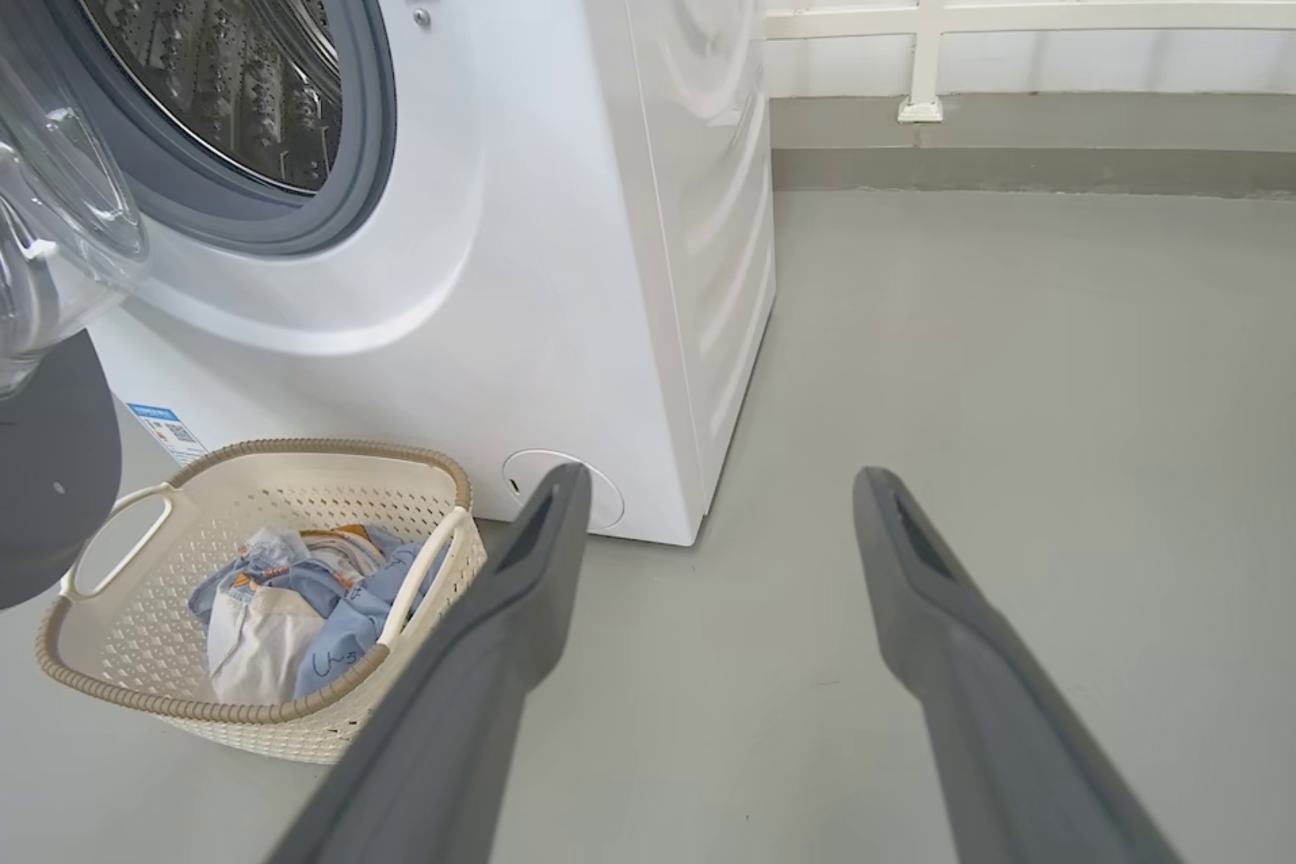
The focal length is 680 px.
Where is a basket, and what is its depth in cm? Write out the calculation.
Position in the image: (121, 631)
Opposite edges: (162, 718), (369, 442)
Span in the image = √((369 − 162)² + (718 − 442)²) = 345 px
Real span ≈ 23.1 cm
Distance = focal length × real span / span in the image = 680 × 23.1 / 345 = 45.5 cm
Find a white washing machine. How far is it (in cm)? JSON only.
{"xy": [415, 83], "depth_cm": 37.4}
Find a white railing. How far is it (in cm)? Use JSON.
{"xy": [1204, 12], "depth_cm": 90.6}
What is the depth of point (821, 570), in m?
0.562
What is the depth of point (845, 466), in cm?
64.7
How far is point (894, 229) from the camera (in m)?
1.000
